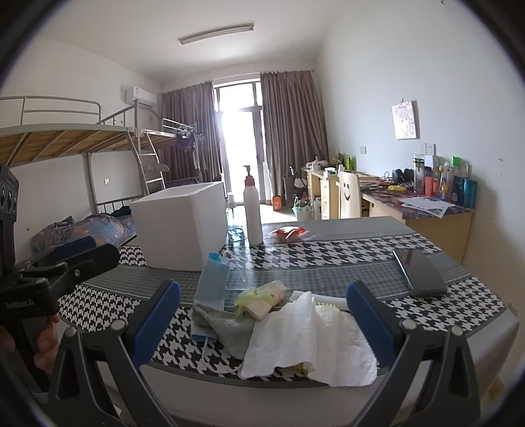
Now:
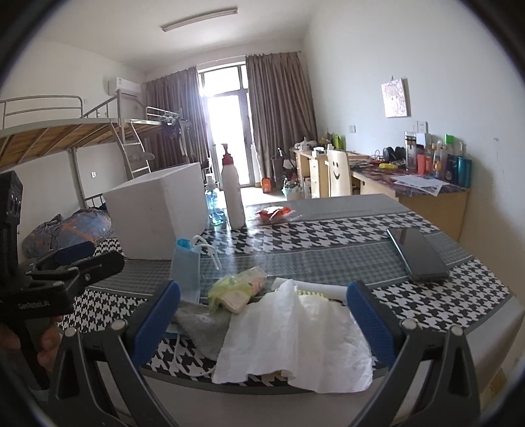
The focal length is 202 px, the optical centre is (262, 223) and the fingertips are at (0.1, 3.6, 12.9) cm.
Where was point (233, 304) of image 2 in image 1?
[257, 311]
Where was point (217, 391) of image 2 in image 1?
[242, 386]
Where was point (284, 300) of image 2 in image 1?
[304, 308]
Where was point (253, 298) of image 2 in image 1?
[274, 308]
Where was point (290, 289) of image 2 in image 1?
[308, 299]
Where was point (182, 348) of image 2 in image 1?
[209, 349]
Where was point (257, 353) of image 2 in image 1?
[283, 351]
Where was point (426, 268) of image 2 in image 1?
[426, 285]
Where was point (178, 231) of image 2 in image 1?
[203, 245]
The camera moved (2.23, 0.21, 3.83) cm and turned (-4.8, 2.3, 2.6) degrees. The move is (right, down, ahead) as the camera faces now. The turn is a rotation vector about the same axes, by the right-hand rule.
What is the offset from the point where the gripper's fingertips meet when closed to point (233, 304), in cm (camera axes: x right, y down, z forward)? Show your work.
In image 1: (257, 311)
Lens distortion: too large to triangulate
Depth ~ 22.2 cm
Right of the camera ~ -3.4 cm
Down from the camera ~ 9.4 cm
From the fingertips = (right, down, depth) - fingertips = (-3.4, 9.4, 22.2) - (0.1, 3.6, 12.9) = (-3.5, 5.8, 9.3) cm
Between the fingers? no
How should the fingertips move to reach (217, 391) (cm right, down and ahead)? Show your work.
In image 1: (242, 386)
Lens distortion: too large to triangulate
Depth ~ 13.6 cm
Right of the camera ~ -4.3 cm
Down from the camera ~ 15.6 cm
From the fingertips = (right, down, depth) - fingertips = (-4.3, 15.6, 13.6) - (0.1, 3.6, 12.9) = (-4.4, 12.0, 0.7) cm
Between the fingers? no
